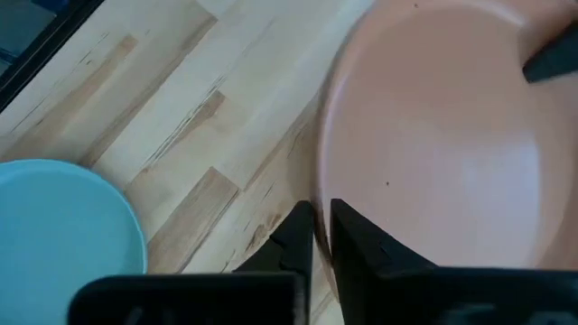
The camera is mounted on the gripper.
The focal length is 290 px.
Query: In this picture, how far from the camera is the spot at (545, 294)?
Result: 3.6 cm.
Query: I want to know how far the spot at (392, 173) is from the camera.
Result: 12.9 cm.
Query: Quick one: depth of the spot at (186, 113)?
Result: 29.4 cm.
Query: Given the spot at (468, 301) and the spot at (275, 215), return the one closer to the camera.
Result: The spot at (468, 301).
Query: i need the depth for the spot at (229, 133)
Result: 29.9 cm.
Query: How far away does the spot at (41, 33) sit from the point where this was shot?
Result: 27.9 cm.
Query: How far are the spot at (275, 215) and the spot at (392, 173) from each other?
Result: 19.2 cm.
